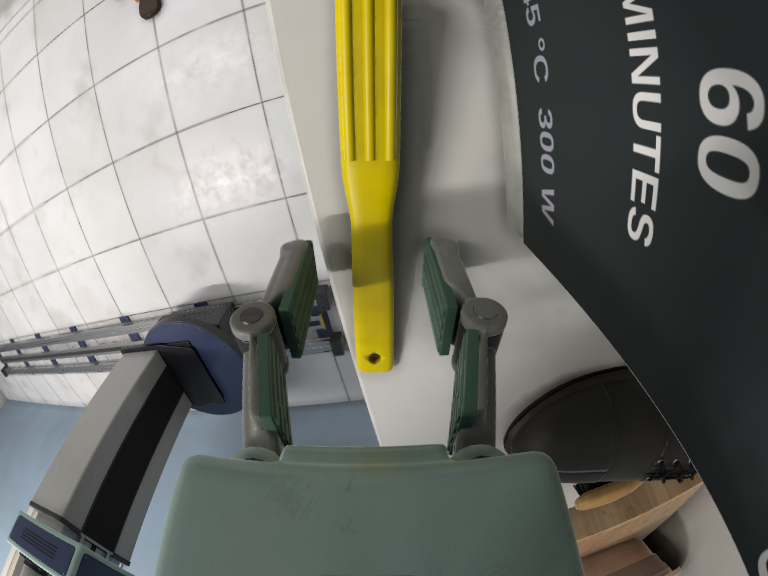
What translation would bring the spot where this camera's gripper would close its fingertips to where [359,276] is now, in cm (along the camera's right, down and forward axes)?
(-0.4, -0.2, 0.6)

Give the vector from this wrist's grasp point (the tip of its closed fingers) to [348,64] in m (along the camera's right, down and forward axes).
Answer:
(-0.005, -0.067, -0.045)

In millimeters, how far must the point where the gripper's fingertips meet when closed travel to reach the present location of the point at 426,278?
23

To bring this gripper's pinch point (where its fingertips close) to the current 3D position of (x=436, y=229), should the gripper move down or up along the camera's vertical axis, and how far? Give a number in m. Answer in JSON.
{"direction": "up", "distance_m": 0.023}

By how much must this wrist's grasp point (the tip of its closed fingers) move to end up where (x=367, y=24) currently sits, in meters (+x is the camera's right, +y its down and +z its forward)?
(0.001, -0.077, -0.053)

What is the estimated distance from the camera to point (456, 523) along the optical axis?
0.044 metres

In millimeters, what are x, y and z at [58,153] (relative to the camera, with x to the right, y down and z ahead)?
(-1254, -518, 823)

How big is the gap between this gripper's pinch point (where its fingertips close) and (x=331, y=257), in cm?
3.0

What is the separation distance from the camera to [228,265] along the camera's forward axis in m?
1.098

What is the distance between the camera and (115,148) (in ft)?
2.808

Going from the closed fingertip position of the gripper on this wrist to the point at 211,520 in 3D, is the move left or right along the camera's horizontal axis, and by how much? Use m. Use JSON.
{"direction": "left", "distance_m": 0.022}

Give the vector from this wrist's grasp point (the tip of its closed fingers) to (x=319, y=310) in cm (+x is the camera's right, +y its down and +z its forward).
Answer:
(-20.8, 7.7, 98.6)

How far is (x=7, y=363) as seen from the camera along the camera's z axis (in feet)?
4.592

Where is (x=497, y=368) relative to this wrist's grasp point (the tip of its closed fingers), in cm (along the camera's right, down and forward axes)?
(7.4, 5.1, 5.9)

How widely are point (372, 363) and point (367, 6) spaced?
162 mm

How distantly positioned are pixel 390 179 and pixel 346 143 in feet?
0.068

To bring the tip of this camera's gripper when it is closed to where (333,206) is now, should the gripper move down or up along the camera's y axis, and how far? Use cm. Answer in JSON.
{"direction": "up", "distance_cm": 3.2}

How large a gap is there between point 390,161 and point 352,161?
0.044 ft

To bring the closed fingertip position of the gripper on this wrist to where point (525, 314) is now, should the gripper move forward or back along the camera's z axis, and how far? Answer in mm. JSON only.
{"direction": "forward", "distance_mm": 40}

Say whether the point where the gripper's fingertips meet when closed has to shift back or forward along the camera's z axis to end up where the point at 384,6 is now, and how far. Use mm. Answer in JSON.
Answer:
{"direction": "back", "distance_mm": 56}
